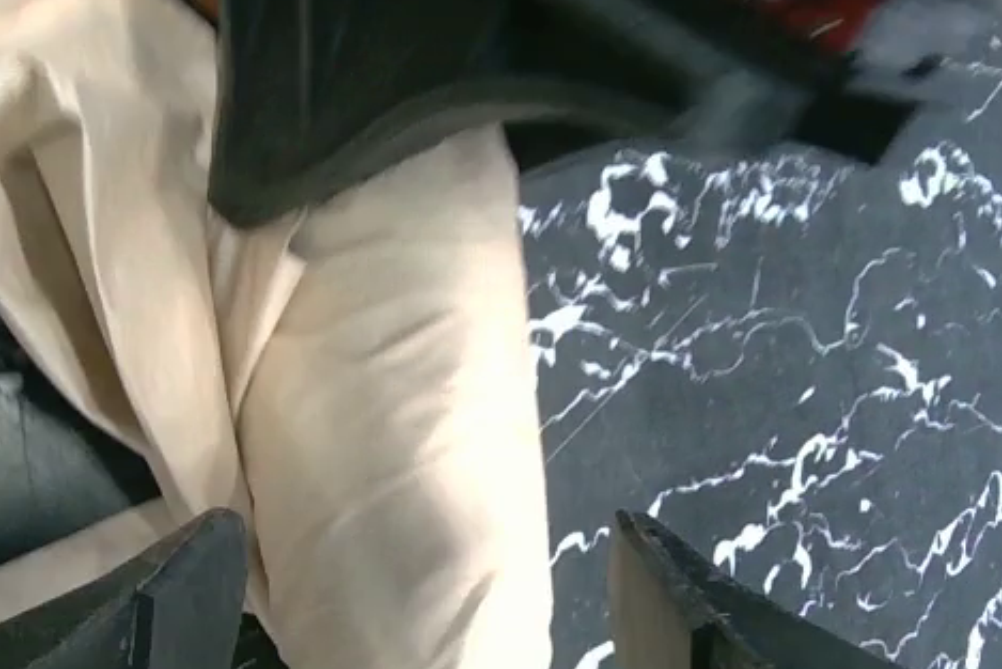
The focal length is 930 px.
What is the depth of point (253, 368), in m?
0.14
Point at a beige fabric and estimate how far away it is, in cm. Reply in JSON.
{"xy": [298, 355], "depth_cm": 14.1}
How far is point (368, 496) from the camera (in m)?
0.14
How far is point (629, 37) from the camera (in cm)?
10.2
